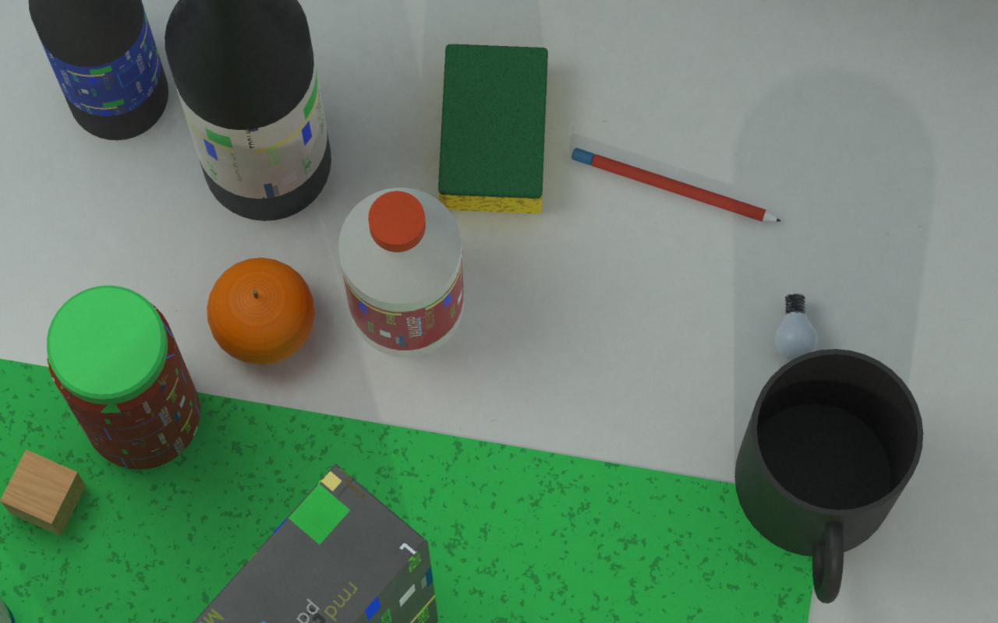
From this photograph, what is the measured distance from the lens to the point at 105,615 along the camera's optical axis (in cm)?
150.6

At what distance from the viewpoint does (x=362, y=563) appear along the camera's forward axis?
4.251ft

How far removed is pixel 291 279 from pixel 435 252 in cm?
11.2

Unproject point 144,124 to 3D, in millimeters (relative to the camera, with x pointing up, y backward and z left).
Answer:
(110, -1581, 209)

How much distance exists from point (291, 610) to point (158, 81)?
1.314 ft

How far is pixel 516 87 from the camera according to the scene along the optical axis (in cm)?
156.3

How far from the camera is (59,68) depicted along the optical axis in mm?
1497

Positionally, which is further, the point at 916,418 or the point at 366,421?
the point at 366,421

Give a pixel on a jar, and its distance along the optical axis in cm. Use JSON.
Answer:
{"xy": [123, 377], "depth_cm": 138.8}

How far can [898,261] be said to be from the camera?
1567 millimetres

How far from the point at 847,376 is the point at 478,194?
239 mm

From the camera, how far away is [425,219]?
143.5cm

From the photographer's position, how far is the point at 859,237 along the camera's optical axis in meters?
1.571

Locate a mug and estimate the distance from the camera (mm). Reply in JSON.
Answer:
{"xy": [827, 457], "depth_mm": 1527}

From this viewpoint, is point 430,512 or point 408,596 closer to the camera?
point 408,596

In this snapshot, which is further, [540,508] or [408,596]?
[540,508]

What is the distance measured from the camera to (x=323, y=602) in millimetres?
1290

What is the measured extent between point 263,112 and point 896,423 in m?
0.386

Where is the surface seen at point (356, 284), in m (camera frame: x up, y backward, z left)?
(0.015, -1.451, 0.077)
